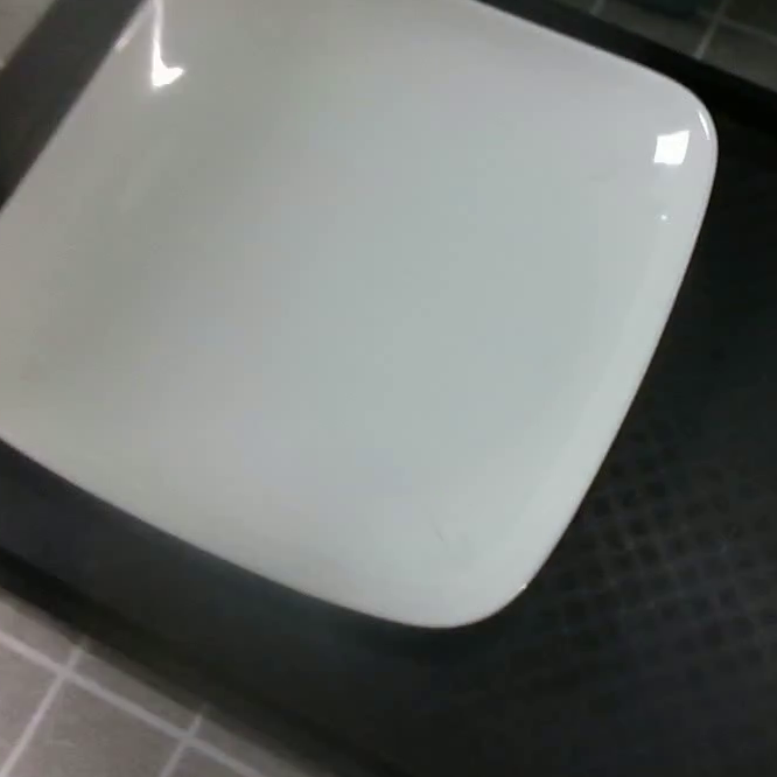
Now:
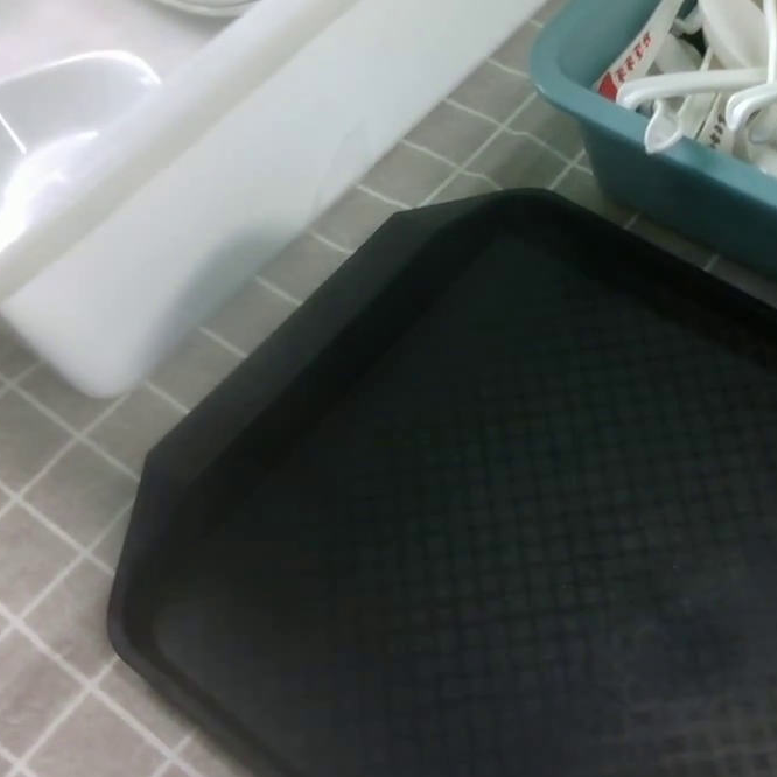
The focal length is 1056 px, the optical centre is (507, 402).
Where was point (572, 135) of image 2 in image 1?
out of view
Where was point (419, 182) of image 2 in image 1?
out of view
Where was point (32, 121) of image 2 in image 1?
out of view
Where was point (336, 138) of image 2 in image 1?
out of view
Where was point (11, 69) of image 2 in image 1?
out of view
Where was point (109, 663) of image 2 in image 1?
out of view
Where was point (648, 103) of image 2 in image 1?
out of view
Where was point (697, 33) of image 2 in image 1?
out of view
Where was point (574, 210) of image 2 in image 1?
out of view
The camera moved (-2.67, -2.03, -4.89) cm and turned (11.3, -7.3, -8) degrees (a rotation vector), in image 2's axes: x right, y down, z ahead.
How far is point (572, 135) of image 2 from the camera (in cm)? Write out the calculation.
Same point in image 1: out of view, so can't triangulate
Estimated depth: about 58.1 cm
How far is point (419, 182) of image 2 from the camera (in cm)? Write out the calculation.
Same point in image 1: out of view, so can't triangulate
Estimated depth: about 57.0 cm
